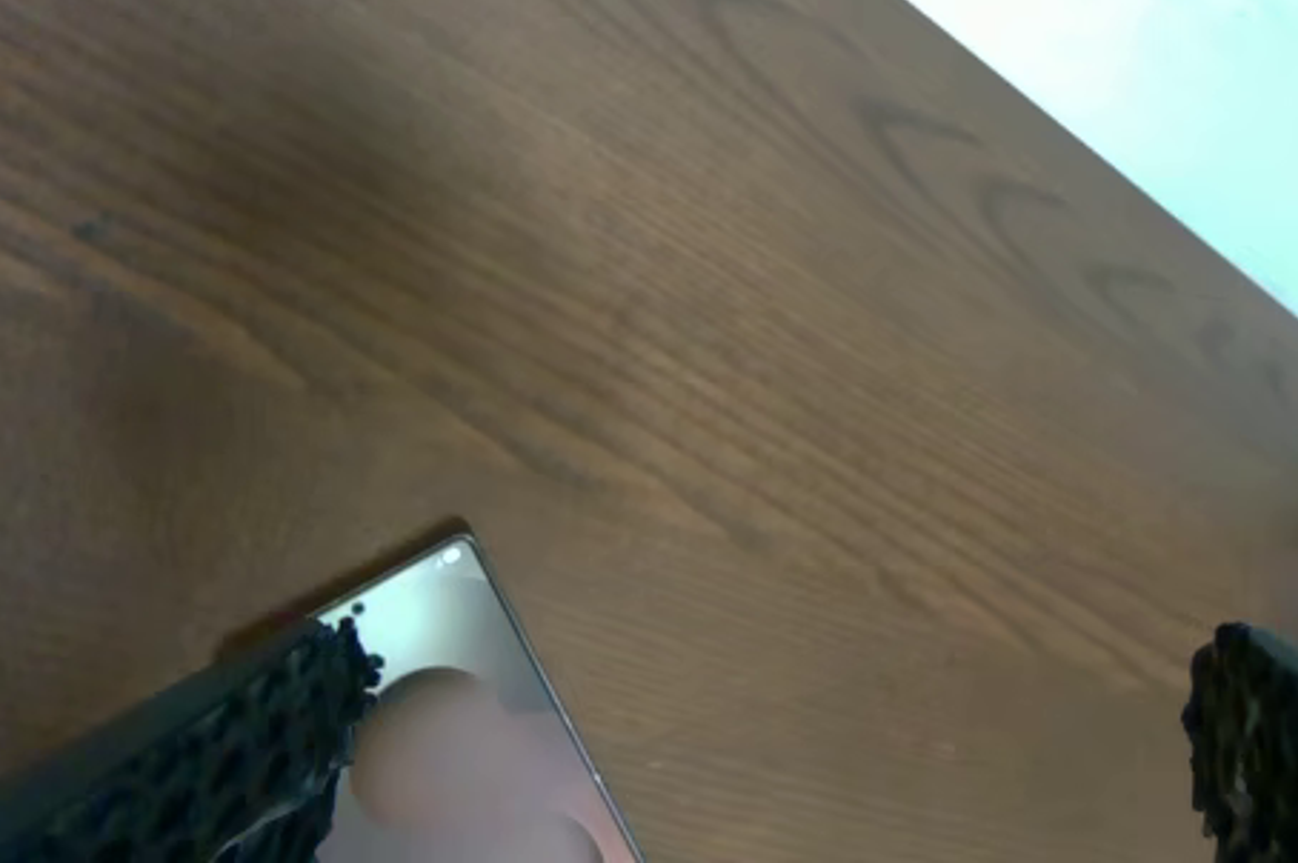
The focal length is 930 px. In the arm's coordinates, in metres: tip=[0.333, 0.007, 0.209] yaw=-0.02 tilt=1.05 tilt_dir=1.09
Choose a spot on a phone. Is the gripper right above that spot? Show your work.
Phone: at (470, 781)
Going straight down, the gripper lands at: (280, 731)
Error right in the picture: about 0.051 m
Error up in the picture: about -0.012 m
Picture right, in the arm's axes = (cos(yaw), sin(yaw)) = (cos(-0.02), sin(-0.02)) = (1.000, -0.020)
Picture up, in the arm's axes = (-sin(yaw), cos(yaw)) = (0.020, 1.000)
Move = error right * picture right + error up * picture up = 0.051 * (1.000, -0.020) + (-0.012) * (0.020, 1.000) = (0.051, -0.013) m
Goal = tip + move = (0.333, 0.007) + (0.051, -0.013) = (0.384, -0.006) m
Length of the move = sqrt(0.051^2 + (-0.013)^2) = 0.053 m
Lined up (within 0.02 m)? 0.053 >= 0.02, so no
